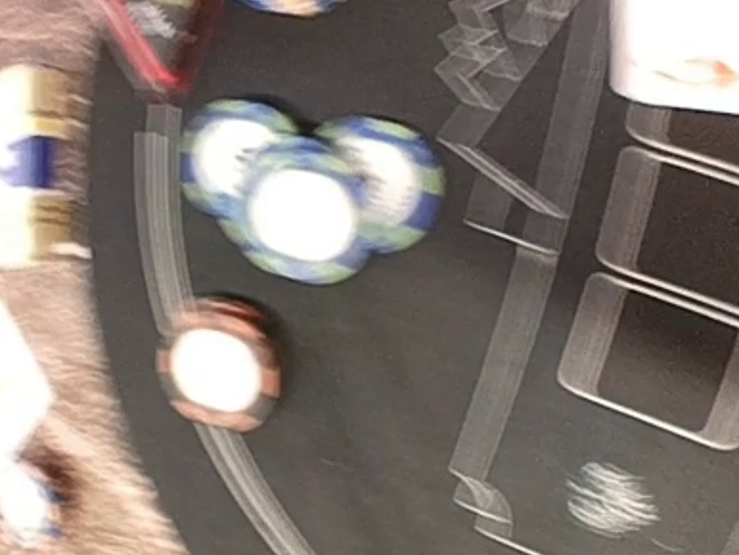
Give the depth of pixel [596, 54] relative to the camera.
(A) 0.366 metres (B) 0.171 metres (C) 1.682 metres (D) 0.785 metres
B
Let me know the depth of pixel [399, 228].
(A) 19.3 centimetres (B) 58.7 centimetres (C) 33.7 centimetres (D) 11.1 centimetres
A
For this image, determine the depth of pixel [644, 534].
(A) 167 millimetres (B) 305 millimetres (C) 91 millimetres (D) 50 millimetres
A
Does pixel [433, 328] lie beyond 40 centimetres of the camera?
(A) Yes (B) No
B
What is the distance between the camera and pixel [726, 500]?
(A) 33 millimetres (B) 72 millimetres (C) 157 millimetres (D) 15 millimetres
C
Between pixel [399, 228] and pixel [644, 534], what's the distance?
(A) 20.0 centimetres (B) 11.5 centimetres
B
